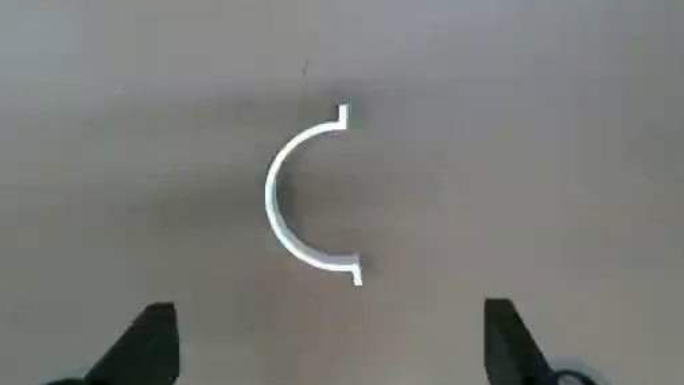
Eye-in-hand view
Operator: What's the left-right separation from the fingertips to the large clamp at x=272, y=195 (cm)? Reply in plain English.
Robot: For the large clamp at x=272, y=195: 9.0 centimetres to the left.
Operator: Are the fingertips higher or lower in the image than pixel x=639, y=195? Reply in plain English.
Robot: In the image, the fingertips appear lower than pixel x=639, y=195.
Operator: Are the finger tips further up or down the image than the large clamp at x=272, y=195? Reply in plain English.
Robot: The finger tips are further down in the image.
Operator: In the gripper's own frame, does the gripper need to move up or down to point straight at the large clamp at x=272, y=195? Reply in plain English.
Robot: In the end effector's frame, pointing straight at the large clamp at x=272, y=195 requires the gripper to move down.
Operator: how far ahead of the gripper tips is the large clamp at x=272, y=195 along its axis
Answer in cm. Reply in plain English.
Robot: Estimated 39.2 centimetres.
